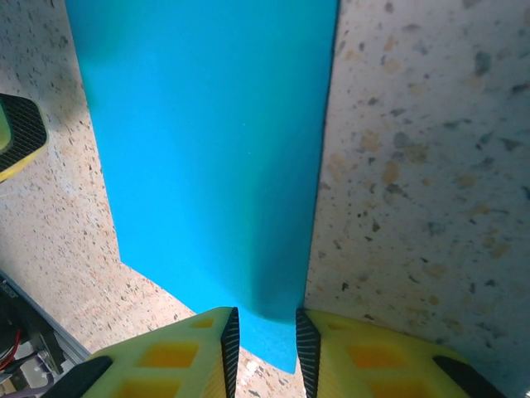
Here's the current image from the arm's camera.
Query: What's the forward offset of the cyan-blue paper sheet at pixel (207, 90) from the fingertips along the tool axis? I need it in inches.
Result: 0.7
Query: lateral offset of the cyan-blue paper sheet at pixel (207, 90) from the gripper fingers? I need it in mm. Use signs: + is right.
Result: -16
